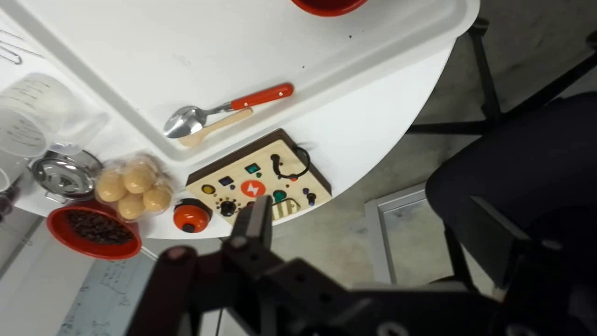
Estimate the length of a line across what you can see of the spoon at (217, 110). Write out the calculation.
True size ≈ 18.2 cm
Edge pixels: (163, 128), (293, 87)
Size in the image = √((293 − 163)² + (128 − 87)²) = 136 px
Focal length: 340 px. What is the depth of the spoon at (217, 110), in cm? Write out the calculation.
Distance = focal length × true size / size in the image = 340 × 18.2 / 136 = 45.5 cm
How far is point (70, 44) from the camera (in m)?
0.415
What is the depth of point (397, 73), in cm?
41.1
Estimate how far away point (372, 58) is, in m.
0.393
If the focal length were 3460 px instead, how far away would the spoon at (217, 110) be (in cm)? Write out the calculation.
Distance = focal length × true size / size in the image = 3460 × 18.2 / 136 = 463.0 cm
